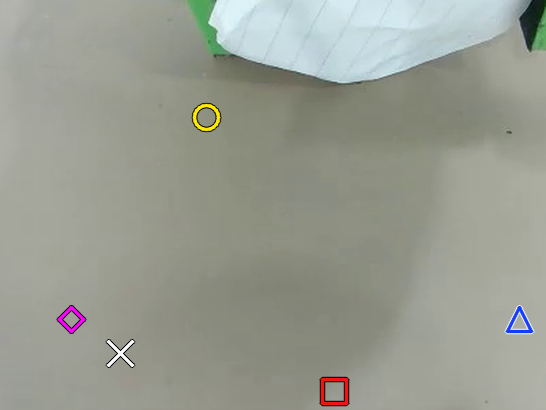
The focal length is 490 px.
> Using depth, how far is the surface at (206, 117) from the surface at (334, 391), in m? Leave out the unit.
0.076
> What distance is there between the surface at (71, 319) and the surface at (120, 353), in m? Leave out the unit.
0.014
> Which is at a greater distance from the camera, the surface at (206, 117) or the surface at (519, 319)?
surface at (206, 117)
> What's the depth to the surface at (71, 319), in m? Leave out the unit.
0.104
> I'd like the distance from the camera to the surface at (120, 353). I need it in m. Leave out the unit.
0.101
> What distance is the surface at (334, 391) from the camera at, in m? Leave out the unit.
0.097
